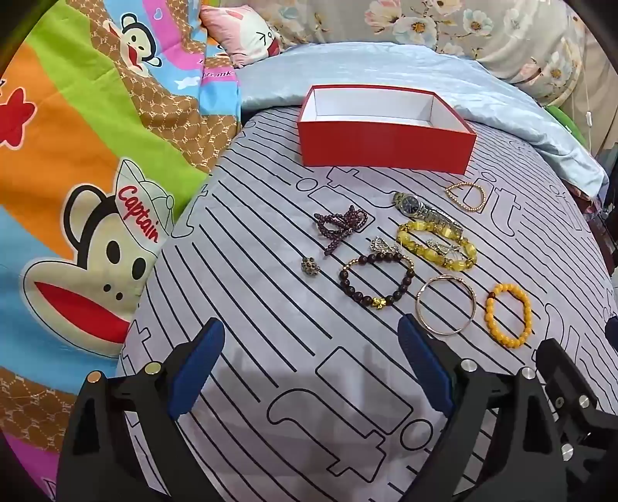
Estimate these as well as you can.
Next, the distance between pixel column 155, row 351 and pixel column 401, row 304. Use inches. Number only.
9
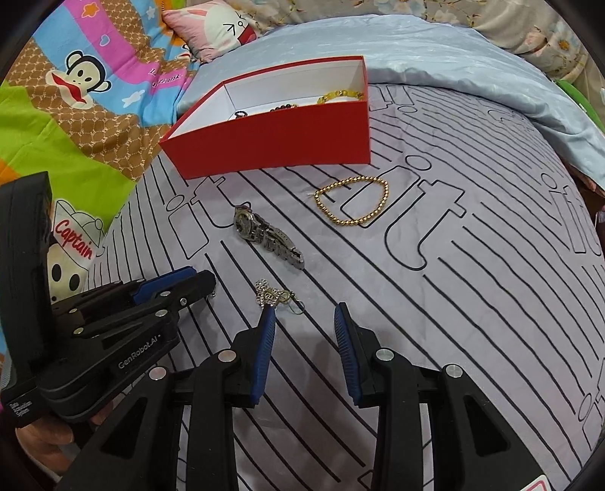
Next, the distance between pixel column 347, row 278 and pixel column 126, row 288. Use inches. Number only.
6
